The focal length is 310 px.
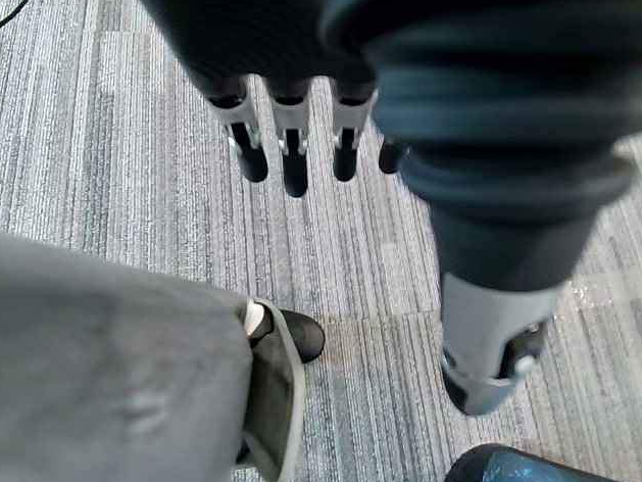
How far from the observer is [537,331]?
0.200ft

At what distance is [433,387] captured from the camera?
0.416m

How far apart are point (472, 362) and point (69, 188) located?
0.513 metres

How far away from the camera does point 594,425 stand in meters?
0.447

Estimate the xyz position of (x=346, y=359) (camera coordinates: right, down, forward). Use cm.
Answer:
(3.4, 15.9, 40.4)

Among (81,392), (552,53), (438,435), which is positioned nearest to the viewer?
(552,53)

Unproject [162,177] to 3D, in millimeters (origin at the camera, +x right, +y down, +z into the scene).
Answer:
(-221, -89, 440)

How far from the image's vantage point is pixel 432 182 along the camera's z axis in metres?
0.056

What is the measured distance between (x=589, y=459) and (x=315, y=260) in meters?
0.500

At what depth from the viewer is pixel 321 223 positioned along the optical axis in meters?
0.459

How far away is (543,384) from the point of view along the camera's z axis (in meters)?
0.449

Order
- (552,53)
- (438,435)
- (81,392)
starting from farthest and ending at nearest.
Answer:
1. (438,435)
2. (81,392)
3. (552,53)

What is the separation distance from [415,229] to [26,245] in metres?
0.466

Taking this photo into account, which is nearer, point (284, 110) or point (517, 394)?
point (284, 110)

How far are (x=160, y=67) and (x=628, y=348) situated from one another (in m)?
0.896

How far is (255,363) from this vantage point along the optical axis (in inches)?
4.66

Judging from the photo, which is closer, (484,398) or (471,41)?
(471,41)

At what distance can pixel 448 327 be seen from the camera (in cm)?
6.9

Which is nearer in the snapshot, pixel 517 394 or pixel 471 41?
pixel 471 41

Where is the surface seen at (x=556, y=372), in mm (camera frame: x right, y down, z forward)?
(364, 202, 459)

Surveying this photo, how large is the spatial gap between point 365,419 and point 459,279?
15.55 inches

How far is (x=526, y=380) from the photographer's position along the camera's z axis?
445 millimetres
